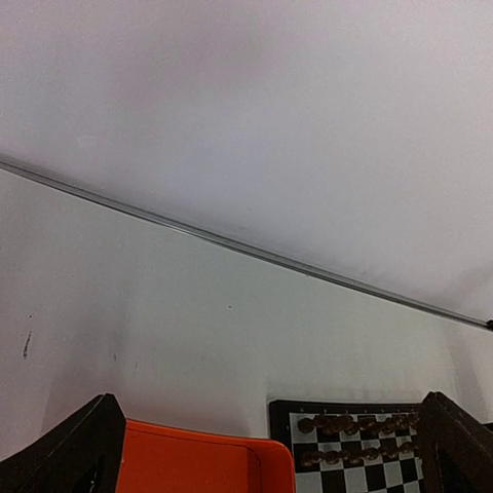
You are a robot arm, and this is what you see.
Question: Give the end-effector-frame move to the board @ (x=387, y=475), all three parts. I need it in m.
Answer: I'd say 0.139 m right, 0.304 m down and 0.122 m forward.

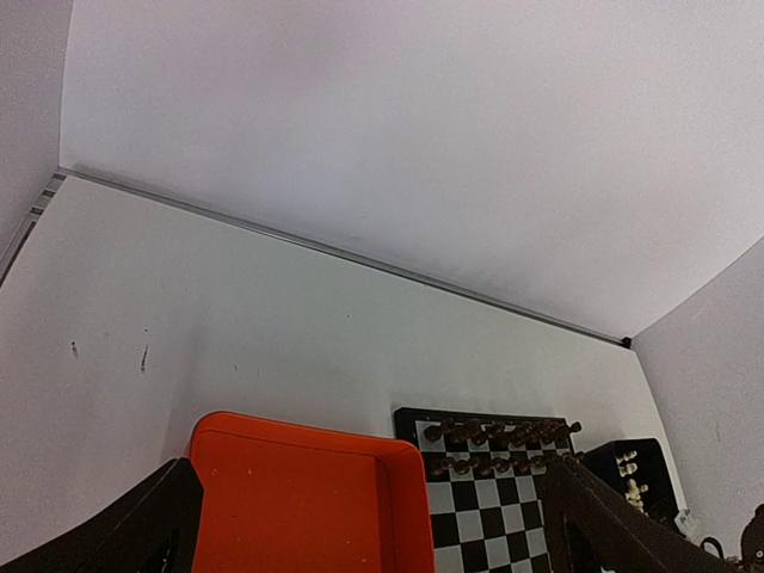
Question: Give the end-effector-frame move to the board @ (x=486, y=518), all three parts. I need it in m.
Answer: I'd say 0.117 m right, 0.279 m down and 0.153 m forward.

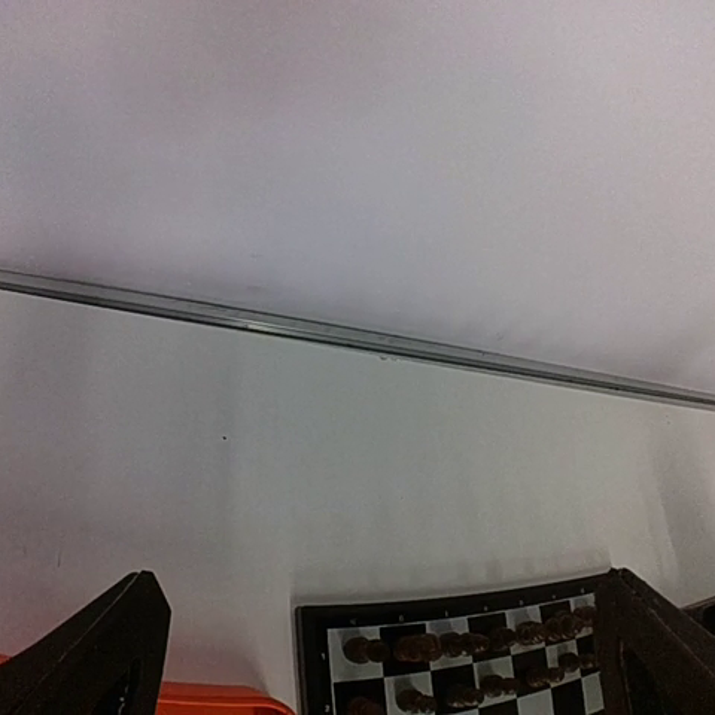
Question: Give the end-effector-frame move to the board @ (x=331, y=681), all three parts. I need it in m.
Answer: I'd say 0.027 m left, 0.188 m down and 0.080 m forward.

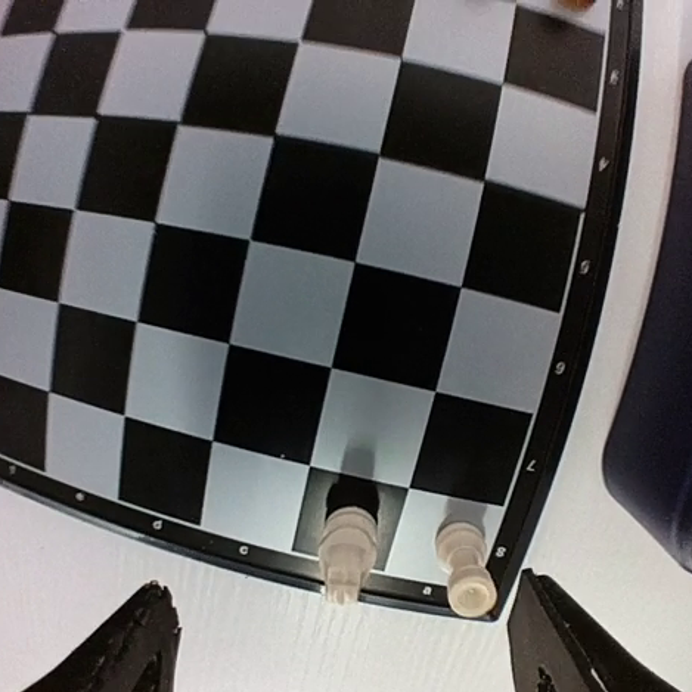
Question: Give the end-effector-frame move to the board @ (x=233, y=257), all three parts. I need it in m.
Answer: I'd say 0.032 m left, 0.049 m up and 0.084 m forward.

